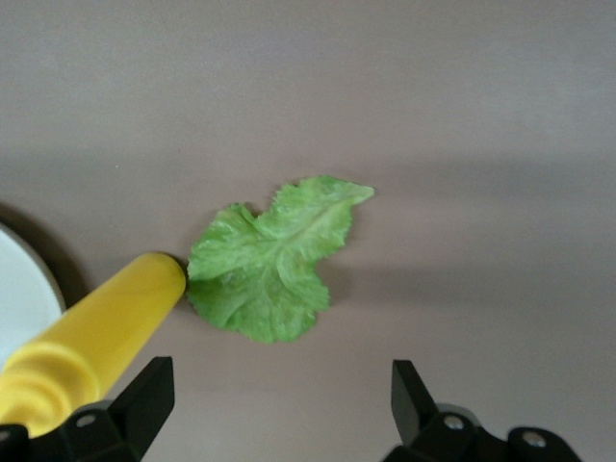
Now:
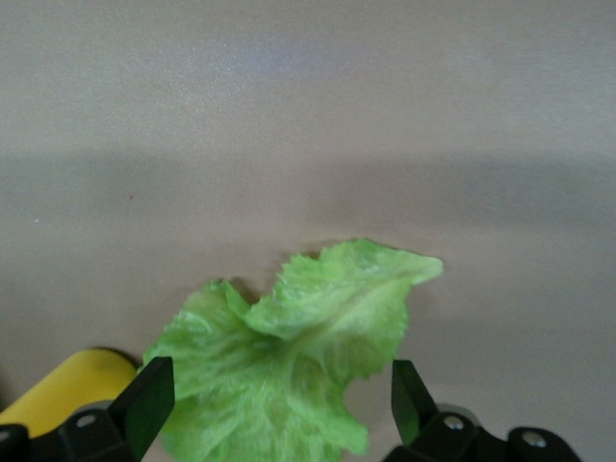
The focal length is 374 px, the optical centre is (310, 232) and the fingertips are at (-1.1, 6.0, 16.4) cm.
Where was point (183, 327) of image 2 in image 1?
[216, 229]
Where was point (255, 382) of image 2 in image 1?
[259, 269]
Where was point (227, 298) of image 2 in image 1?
[242, 213]
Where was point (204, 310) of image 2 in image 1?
[228, 219]
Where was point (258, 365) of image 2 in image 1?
[261, 256]
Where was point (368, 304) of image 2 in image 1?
[329, 216]
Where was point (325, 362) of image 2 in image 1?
[304, 250]
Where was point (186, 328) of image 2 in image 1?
[218, 230]
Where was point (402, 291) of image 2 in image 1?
[349, 206]
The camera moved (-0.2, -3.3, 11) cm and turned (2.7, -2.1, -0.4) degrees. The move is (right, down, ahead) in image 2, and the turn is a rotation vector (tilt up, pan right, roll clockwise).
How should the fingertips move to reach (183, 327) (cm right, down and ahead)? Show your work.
In image 1: (216, 229)
Lens distortion: small
Corrected for the turn = (216, 229) rotated by (-2.7, 2.1, 0.4) degrees = (230, 246)
Disparity in y = 246 - 327 = -81 px
Pixels from centre = 246 - 232 = 14 px
Depth = (focal length * move down - pixels from centre * move ahead) / disparity = (374 * (-3.3) - 14 * 11) / (-81) = (-1234.2 - 154) / (-81) = -1388.2 / (-81) = 17.1 cm
Right of the camera = (x - centre x) * depth / focal length = (183 - 310) * 17.1 / 374 = -5.8 cm
Down from the camera = (y - centre y) * depth / focal length = (327 - 232) * 17.1 / 374 = 4.3 cm
From the fingertips = (right, down, depth) - fingertips = (-5.8, 4.3, 17.1) - (-1.1, 6.0, 16.4) = (-4.7, -1.7, 0.7) cm
Between the fingers? maybe
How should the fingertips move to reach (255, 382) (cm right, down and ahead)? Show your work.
In image 1: (259, 269)
Lens distortion: small
Corrected for the turn = (259, 269) rotated by (-2.7, 2.1, 0.4) degrees = (272, 286)
Disparity in y = 286 - 382 = -96 px
Pixels from centre = 286 - 232 = 54 px
Depth = (focal length * move down - pixels from centre * move ahead) / disparity = (374 * (-3.3) - 54 * 11) / (-96) = (-1234.2 - 594) / (-96) = -1828.2 / (-96) = 19.0 cm
Right of the camera = (x - centre x) * depth / focal length = (255 - 310) * 19.0 / 374 = -2.8 cm
Down from the camera = (y - centre y) * depth / focal length = (382 - 232) * 19.0 / 374 = 7.6 cm
From the fingertips = (right, down, depth) - fingertips = (-2.8, 7.6, 19.0) - (-1.1, 6.0, 16.4) = (-1.7, 1.6, 2.6) cm
Between the fingers? no
